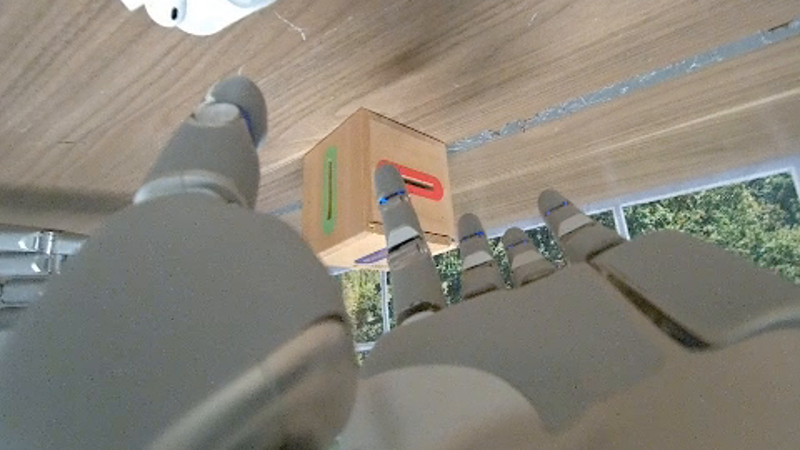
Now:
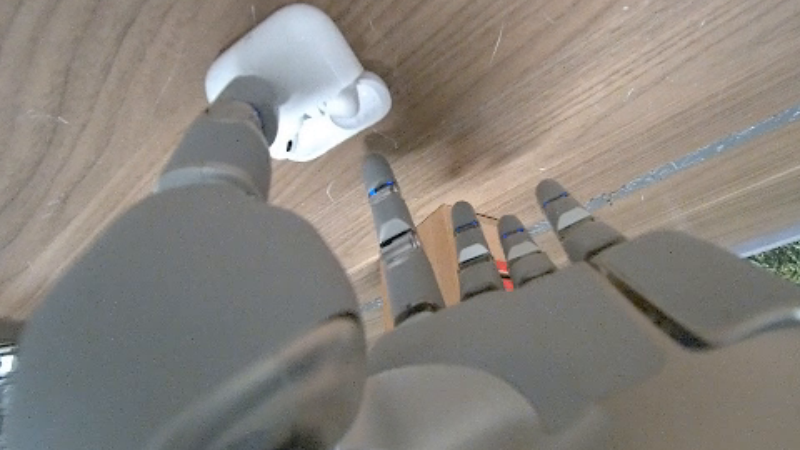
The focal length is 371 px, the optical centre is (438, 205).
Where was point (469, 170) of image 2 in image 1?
[382, 75]
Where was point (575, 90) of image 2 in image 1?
[479, 6]
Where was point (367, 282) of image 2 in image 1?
[289, 182]
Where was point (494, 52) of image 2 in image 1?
out of view
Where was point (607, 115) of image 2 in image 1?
[514, 38]
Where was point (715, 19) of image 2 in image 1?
out of view
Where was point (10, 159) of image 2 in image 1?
out of view
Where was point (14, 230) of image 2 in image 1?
out of view
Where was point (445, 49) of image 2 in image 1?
out of view
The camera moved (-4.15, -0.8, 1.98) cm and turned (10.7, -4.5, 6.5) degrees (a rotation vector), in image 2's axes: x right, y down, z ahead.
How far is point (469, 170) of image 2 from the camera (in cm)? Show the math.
Same point in image 1: (382, 75)
Lens distortion: small, but non-square pixels can throw off triangulation
Estimated depth ≈ 23.2 cm
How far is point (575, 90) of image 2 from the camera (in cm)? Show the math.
Same point in image 1: (479, 6)
Lens distortion: small, but non-square pixels can throw off triangulation
Estimated depth ≈ 19.0 cm
